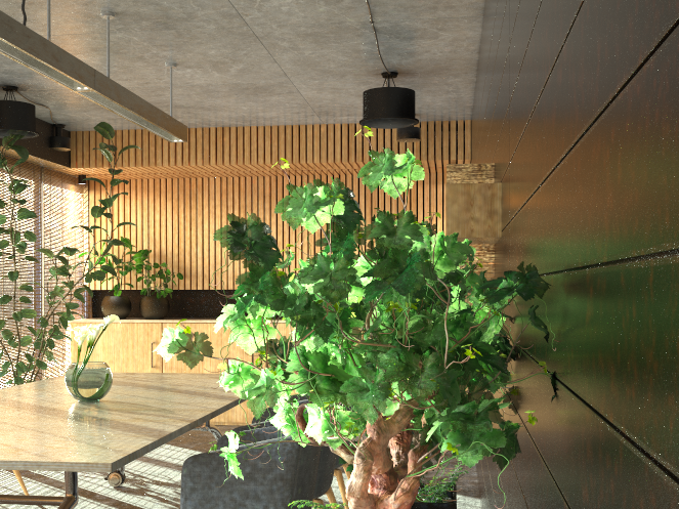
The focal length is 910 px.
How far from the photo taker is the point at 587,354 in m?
1.46

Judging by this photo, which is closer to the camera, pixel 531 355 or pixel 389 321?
pixel 389 321

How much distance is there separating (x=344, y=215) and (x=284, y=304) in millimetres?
340

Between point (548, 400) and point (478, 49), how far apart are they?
5522 millimetres

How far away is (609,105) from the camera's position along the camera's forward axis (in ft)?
4.14

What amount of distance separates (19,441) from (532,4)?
2991 millimetres

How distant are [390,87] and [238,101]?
198 cm

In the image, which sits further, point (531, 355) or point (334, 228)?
point (531, 355)

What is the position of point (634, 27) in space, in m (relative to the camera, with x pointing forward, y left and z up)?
(1.10, -0.35, 0.27)

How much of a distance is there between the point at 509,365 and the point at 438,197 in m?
7.91

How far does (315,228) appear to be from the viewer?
1.93m

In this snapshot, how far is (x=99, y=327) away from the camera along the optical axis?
562 centimetres

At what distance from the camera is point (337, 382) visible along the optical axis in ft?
6.25

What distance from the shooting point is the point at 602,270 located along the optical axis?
1.31m

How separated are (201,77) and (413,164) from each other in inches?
248

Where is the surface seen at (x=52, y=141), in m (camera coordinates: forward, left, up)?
(10.12, 3.19, 1.25)

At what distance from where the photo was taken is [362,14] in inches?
246

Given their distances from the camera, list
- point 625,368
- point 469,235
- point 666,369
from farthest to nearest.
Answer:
point 469,235 → point 625,368 → point 666,369

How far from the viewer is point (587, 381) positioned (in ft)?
4.77

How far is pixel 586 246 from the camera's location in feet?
4.83

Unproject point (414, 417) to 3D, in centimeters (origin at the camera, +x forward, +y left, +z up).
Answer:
(191, -16, -34)

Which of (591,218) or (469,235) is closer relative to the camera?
(591,218)

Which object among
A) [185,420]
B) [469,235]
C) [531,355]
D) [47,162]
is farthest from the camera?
[47,162]
